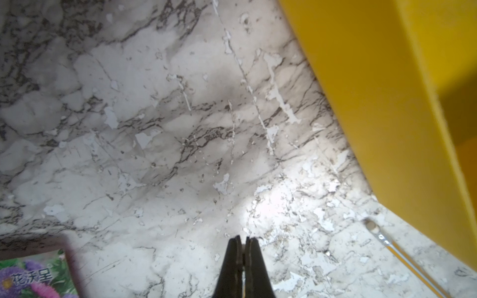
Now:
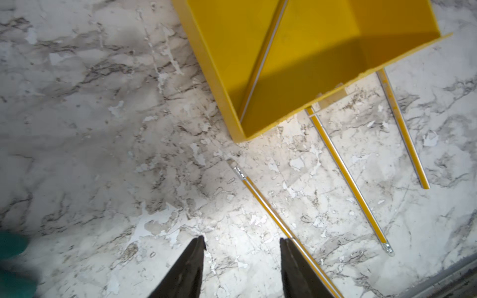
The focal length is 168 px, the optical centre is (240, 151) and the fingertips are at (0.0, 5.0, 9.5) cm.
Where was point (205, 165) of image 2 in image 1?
[333, 230]
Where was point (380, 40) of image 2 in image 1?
out of view
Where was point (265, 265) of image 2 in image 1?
out of view
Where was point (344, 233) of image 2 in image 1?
out of view
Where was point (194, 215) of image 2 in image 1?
[322, 281]
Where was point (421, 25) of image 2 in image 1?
out of view
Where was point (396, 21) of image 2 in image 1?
out of view
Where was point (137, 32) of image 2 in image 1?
[229, 75]
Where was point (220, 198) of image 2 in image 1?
[352, 262]
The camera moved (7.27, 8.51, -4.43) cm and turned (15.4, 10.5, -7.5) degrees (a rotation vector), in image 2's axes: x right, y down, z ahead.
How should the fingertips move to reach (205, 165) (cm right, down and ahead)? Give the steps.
Match in image 1: (333, 230)
Lens distortion: small
With the camera's turn undone = (333, 230) rotated by (-15.4, -10.5, 7.5) degrees = (294, 296)
Shift in y = 296 - 165 = 131 px
Pixels from centre = 296 - 151 = 145 px
Depth = (focal length * move down - pixels from centre * move ahead) / shift = (168 * 8.51 - 145 * (-4.43)) / 131 = (1429.68 - (-642.35)) / 131 = 2072.03 / 131 = 15.8 cm
Right of the camera = (x - centre x) * depth / focal length = (205 - 240) * 15.8 / 168 = -3.3 cm
Down from the camera = (y - centre y) * depth / focal length = (165 - 151) * 15.8 / 168 = 1.3 cm
From the fingertips = (right, down, depth) - fingertips = (-3.3, 1.3, 15.8) - (0.0, 5.0, 9.5) = (-3.3, -3.7, 6.3) cm
Would closing now pinch that exact spot? no
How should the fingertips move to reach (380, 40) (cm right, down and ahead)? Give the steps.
Match in image 1: out of view, so can't triangulate
Estimated depth ≈ 17.3 cm
Right of the camera ≈ 14.5 cm
Down from the camera ≈ -10.8 cm
From the fingertips = (right, down, depth) - fingertips = (14.5, -10.8, 17.3) - (0.0, 5.0, 9.5) = (14.5, -15.8, 7.8) cm
Would closing now pinch that exact spot? no
